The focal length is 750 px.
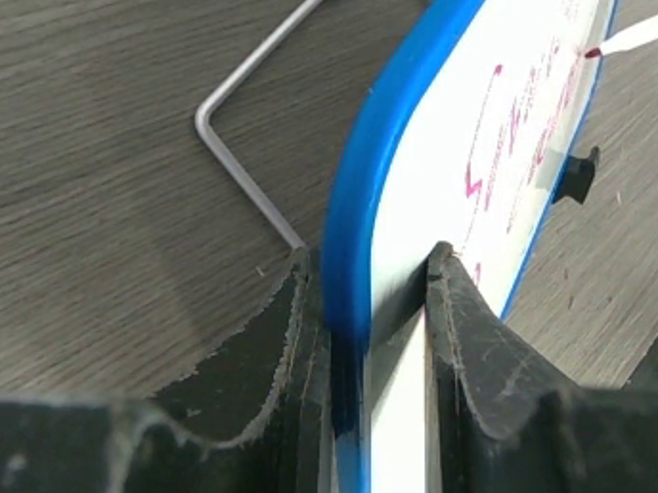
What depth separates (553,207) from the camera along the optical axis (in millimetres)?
407

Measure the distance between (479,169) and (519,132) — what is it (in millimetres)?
46

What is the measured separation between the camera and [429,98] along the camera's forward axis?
105mm

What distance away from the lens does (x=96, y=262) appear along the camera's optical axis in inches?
9.01

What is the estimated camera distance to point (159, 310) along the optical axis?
0.24 metres

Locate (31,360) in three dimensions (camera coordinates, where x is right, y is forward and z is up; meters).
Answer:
(-0.081, 0.215, -0.030)

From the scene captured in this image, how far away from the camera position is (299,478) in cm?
6.9

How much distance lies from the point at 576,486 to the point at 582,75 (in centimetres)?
27.7

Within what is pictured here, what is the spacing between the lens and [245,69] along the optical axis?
0.27 metres

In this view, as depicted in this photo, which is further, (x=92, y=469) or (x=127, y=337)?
(x=127, y=337)

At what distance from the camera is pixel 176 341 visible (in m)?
0.24

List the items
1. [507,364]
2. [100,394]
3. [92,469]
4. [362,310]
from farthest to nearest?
1. [100,394]
2. [362,310]
3. [507,364]
4. [92,469]

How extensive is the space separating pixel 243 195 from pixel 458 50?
0.537 feet

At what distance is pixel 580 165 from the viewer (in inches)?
14.99

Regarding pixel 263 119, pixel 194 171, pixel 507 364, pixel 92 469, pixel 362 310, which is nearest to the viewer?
pixel 92 469

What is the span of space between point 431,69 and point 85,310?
154 mm

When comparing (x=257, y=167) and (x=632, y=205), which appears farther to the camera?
(x=632, y=205)

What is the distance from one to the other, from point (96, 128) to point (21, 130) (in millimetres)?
22

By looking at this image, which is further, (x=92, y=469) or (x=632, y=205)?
(x=632, y=205)

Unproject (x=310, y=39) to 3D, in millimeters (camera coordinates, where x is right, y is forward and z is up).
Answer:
(-7, 294, 82)

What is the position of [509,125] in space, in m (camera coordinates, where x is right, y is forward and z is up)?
(0.044, 0.179, 0.030)

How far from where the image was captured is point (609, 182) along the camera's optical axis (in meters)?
0.46

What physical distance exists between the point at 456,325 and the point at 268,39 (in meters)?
0.20
